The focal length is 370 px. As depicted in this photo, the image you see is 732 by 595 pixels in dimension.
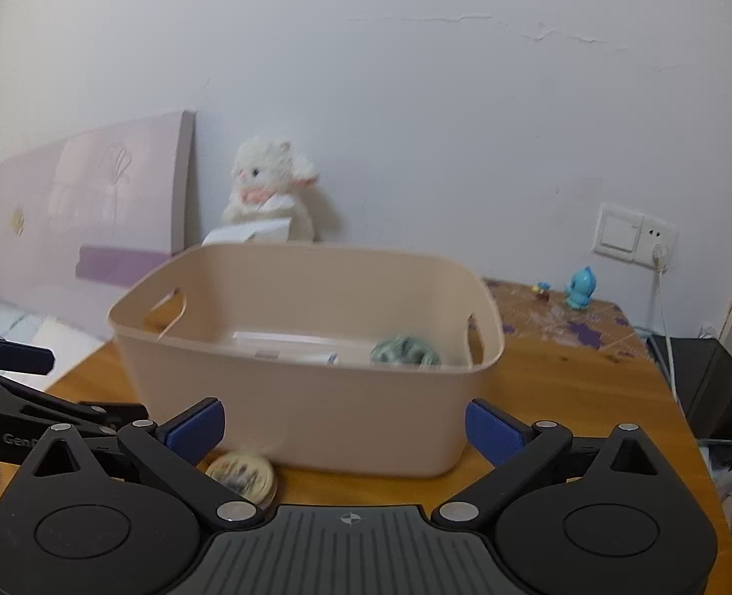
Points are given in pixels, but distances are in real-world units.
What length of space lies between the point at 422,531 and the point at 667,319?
0.80 m

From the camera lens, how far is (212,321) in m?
0.41

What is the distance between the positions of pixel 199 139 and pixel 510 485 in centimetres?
80.0

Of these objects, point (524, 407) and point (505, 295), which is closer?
point (524, 407)

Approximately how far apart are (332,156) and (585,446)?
2.089 ft

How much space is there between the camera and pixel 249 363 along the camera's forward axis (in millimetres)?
209

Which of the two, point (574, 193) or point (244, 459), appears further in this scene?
point (574, 193)

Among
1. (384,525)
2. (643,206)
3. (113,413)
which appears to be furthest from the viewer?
(643,206)

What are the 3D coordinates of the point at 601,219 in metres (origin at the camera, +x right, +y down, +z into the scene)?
(0.411, -0.140, 0.557)

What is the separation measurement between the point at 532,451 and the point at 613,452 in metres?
0.02

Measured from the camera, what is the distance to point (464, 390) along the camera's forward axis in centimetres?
21.4

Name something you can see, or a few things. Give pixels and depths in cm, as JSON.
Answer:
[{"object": "blue toy", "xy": [581, 289], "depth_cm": 55.3}, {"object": "wall socket", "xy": [635, 234], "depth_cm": 54.4}]

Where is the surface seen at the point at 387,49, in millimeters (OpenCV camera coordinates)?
(40, -416, 533)

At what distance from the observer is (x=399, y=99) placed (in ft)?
1.86

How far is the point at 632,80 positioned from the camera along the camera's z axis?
440 millimetres

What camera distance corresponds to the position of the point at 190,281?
37.2cm

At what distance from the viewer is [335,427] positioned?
232 millimetres

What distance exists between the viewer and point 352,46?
0.54m
